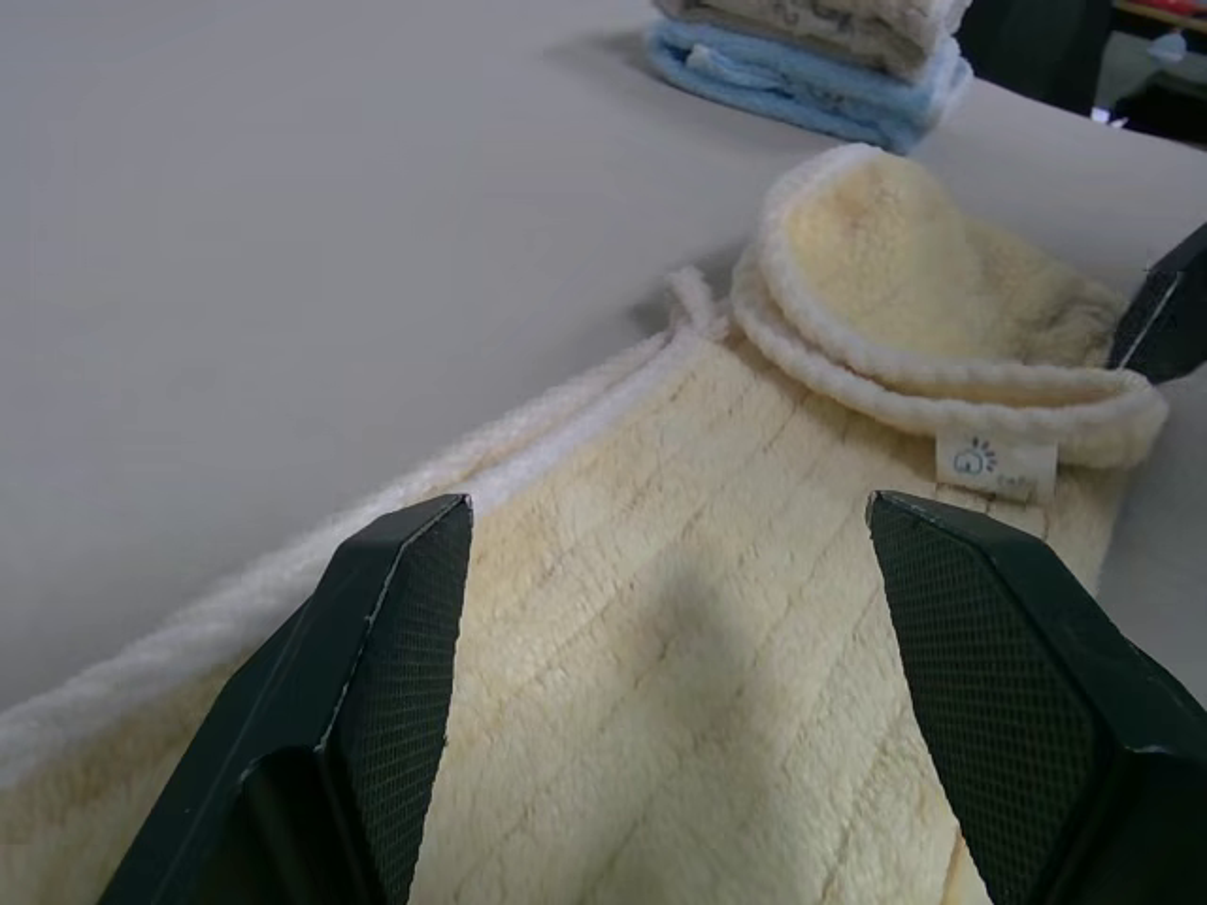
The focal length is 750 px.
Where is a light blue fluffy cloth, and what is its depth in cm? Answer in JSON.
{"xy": [806, 89], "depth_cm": 38.9}
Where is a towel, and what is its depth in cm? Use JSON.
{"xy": [894, 36], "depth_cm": 35.1}
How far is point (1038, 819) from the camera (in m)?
0.065
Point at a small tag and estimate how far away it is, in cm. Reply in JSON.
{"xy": [987, 462], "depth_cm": 16.6}
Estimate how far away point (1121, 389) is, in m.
0.160
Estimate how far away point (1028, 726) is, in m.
0.067
